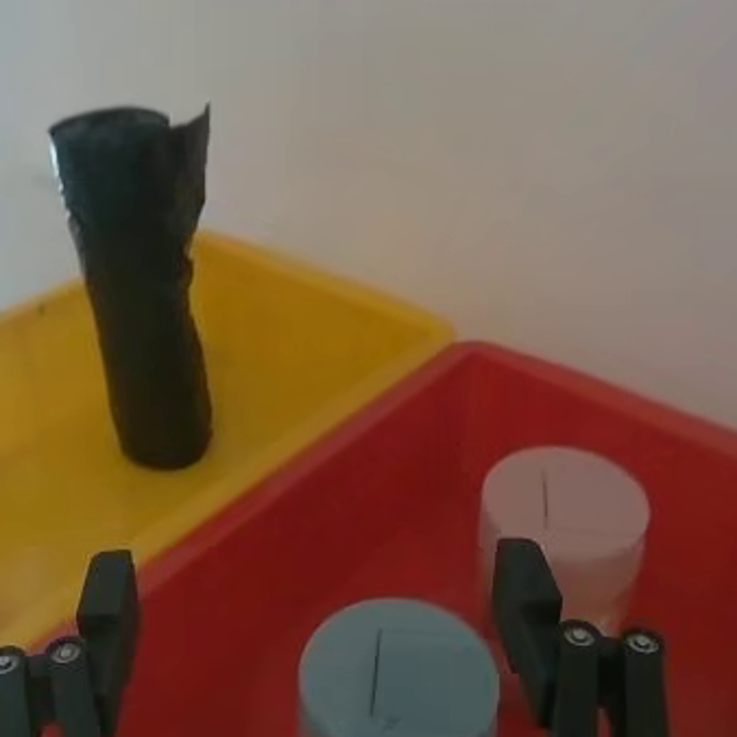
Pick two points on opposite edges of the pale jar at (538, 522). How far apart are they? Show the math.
True span ~ 4.7 cm
Endpoints: (482, 508), (642, 549)
Span in pixels = sqrt((642 - 482)**2 + (549 - 508)**2) = 165 px
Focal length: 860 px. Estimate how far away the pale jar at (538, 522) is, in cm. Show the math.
Depth = focal length * true span / span in pixels = 860 * 4.7 / 165 = 24.5 cm
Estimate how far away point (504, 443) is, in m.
0.363
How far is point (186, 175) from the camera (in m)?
0.338
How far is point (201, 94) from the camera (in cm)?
52.7
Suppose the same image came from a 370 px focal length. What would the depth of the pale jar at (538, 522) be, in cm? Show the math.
Depth = focal length * true span / span in pixels = 370 * 4.7 / 165 = 10.5 cm
